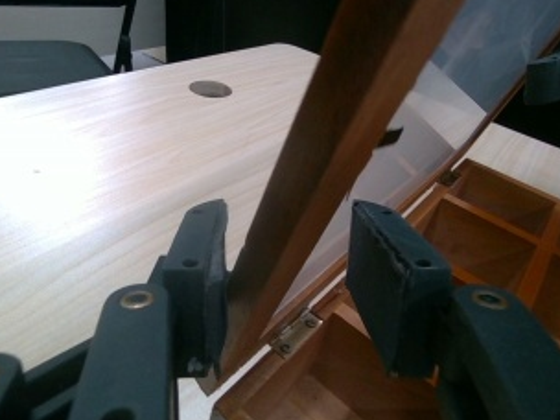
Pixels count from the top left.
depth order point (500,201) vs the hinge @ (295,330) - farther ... point (500,201)
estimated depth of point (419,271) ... 0.07 m
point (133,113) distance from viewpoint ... 0.38 m
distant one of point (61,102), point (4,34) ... point (4,34)
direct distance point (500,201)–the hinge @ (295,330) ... 0.19 m
